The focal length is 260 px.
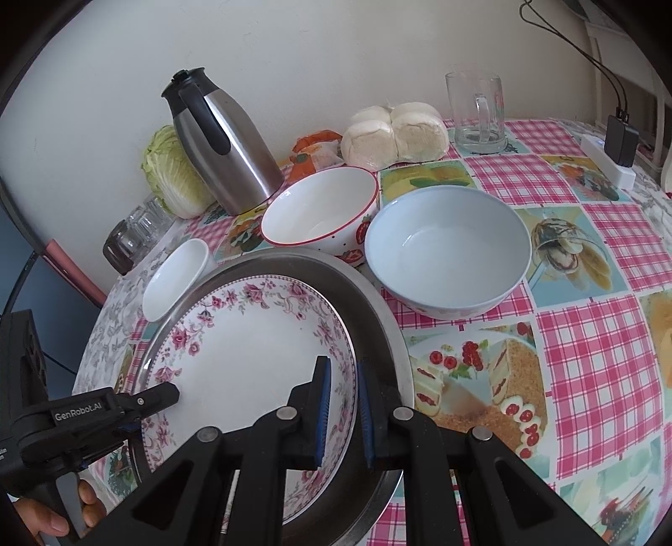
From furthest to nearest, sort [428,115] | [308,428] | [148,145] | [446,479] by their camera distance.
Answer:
[148,145], [428,115], [308,428], [446,479]

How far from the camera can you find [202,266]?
8.95 inches

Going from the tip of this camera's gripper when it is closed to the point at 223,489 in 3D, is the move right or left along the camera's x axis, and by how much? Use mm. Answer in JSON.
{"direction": "left", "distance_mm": 36}

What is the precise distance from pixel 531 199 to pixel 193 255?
40.5 cm

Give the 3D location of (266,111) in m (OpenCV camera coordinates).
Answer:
(-0.161, -0.394, 0.433)

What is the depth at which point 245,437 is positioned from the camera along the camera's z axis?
7.0 centimetres

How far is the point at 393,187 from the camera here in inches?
11.44

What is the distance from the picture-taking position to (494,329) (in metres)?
0.162

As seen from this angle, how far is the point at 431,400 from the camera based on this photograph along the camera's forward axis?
15.3 cm

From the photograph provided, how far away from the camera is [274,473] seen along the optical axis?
0.170 ft

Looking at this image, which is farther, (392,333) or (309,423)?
(392,333)

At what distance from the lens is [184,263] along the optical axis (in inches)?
11.48

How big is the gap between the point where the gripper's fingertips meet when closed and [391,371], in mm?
26

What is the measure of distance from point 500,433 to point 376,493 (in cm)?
9.5

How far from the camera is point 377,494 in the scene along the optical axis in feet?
0.266

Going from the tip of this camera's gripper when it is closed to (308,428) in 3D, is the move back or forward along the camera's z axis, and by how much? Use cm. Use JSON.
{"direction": "back", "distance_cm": 5.5}

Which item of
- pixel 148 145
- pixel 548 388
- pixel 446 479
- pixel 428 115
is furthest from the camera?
pixel 148 145

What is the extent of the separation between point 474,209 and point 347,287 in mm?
120

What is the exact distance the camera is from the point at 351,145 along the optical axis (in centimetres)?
29.7

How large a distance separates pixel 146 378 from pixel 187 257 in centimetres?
17.2

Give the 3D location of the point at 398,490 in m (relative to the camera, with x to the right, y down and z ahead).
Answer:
(0.036, 0.121, 0.124)

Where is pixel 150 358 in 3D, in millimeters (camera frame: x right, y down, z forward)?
(-170, 56, 179)

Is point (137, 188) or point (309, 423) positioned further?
point (137, 188)

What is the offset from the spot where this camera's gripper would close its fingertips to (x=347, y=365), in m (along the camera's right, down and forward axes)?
(0.003, 0.001, 0.005)

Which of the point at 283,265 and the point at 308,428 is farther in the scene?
the point at 283,265

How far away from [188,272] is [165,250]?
0.858 ft

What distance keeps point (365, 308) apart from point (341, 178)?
16.4 centimetres
